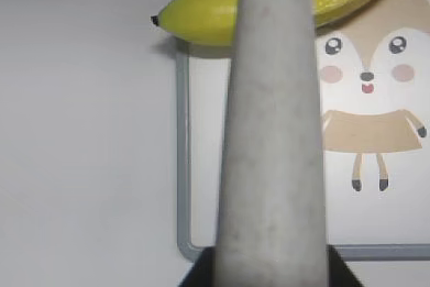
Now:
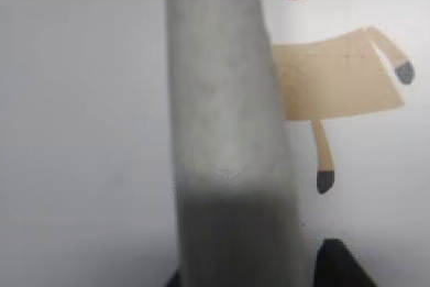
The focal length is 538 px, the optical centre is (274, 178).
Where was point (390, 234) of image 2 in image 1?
[416, 212]
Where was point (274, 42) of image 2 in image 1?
[357, 114]
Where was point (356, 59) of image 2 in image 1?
[398, 124]
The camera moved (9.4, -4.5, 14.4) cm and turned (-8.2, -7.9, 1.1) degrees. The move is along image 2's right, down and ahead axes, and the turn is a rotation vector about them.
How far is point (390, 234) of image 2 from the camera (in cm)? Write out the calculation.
Match in image 1: (416, 212)
Lens distortion: small
Without the rotation = (416, 212) rotated by (8.2, 7.9, -1.1) degrees = (499, 131)
Parallax in x = 499 - 390 = 109 px
Pixels from centre = 499 - 274 = 225 px
Depth = (focal length * move right - pixels from centre * move ahead) / parallax = (538 * 9.4 - 225 * 14.4) / 109 = (5057.2 - 3240) / 109 = 1817.2 / 109 = 16.7 cm
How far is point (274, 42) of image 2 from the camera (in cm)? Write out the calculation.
Match in image 1: (357, 114)
Lens distortion: small
Without the rotation = (357, 114) rotated by (8.2, 7.9, -1.1) degrees = (437, 28)
Parallax in x = 437 - 274 = 163 px
Pixels from centre = 437 - 274 = 163 px
Depth = (focal length * move right - pixels from centre * move ahead) / parallax = (538 * 9.4 - 163 * 14.4) / 163 = (5057.2 - 2347.2) / 163 = 2710 / 163 = 16.6 cm
